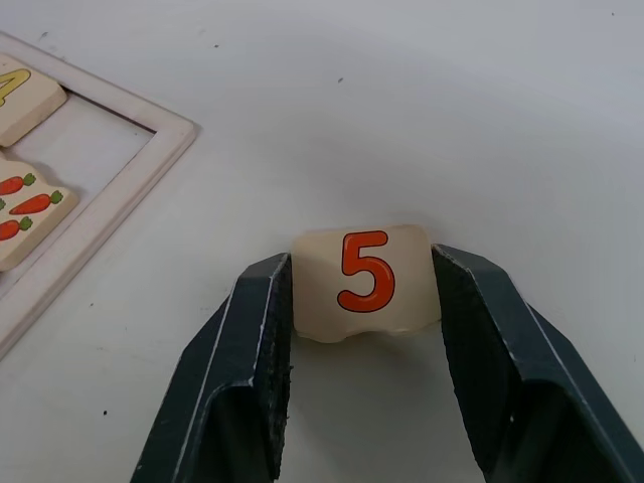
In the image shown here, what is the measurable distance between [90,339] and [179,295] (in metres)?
0.024

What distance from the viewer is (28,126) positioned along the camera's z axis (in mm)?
122

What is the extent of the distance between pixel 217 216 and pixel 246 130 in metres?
0.031

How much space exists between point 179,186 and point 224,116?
0.028m

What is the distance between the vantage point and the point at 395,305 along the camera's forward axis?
9.2 cm

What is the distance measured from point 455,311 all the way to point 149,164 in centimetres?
9.3

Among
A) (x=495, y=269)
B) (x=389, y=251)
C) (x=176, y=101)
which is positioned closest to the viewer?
(x=495, y=269)

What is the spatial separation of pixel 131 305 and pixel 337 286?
53mm

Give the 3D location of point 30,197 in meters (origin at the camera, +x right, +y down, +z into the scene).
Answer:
(-0.081, -0.012, 0.108)

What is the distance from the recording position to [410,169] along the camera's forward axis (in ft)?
0.381

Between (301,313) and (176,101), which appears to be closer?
(301,313)

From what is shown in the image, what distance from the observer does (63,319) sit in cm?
9.8

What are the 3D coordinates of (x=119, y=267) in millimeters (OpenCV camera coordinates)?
(-54, 7, 105)

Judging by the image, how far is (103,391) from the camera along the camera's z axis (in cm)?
9.1

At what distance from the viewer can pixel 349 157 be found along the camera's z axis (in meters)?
0.118

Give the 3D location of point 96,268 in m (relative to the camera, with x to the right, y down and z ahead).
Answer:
(-0.060, 0.008, 0.104)

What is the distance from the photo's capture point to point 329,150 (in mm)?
119

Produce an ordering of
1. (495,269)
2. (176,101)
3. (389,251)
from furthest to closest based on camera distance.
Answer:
1. (176,101)
2. (389,251)
3. (495,269)

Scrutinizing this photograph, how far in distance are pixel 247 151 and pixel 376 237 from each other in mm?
49

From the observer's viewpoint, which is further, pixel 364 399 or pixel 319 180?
pixel 319 180

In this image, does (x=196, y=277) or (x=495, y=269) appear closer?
(x=495, y=269)

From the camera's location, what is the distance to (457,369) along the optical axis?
0.079m

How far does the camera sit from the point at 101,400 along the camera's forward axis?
90mm
